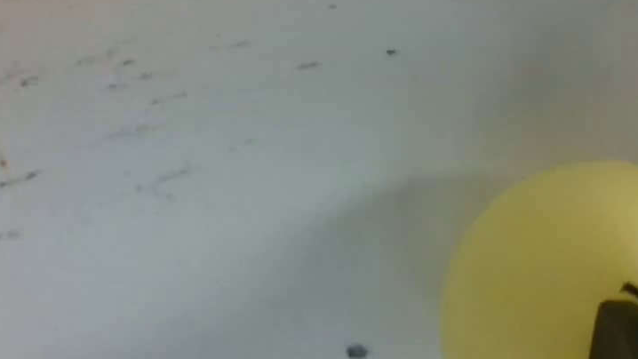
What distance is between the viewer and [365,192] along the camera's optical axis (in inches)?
5.51

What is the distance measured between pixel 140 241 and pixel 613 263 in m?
0.078

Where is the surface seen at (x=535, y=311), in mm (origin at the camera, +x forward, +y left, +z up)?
(123, -33, -20)

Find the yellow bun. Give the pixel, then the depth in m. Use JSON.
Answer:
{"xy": [569, 277], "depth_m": 0.121}

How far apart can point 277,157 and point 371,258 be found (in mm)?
25

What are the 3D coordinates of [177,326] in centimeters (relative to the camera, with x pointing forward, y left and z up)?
(14.5, 2.5, -2.6)

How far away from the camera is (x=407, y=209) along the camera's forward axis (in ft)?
0.462

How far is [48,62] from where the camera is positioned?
0.436 ft

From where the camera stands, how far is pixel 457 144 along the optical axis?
138 millimetres

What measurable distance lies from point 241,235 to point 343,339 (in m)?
0.027

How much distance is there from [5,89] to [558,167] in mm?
93

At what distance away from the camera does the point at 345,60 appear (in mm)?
134

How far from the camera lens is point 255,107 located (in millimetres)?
136

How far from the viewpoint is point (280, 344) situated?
14.6 centimetres

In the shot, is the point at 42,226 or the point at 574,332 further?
the point at 42,226

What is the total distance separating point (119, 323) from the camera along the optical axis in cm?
14.4

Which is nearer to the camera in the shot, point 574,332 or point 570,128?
point 574,332
